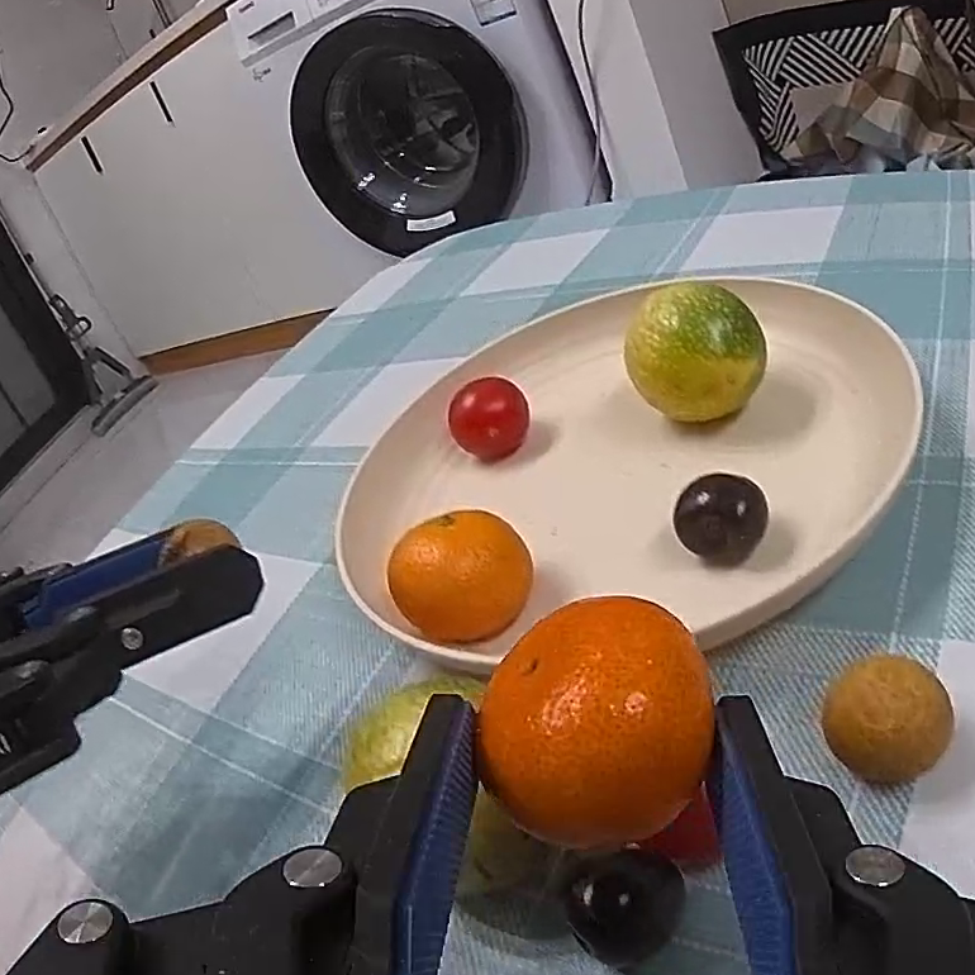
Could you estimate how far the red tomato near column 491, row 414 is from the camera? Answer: 0.283 meters.
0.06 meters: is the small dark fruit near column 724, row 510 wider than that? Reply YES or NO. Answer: NO.
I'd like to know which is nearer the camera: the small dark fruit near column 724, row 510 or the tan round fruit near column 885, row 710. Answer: The tan round fruit.
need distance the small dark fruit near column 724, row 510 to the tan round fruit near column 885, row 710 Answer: 0.079 meters.
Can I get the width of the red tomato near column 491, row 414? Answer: 0.031 meters.
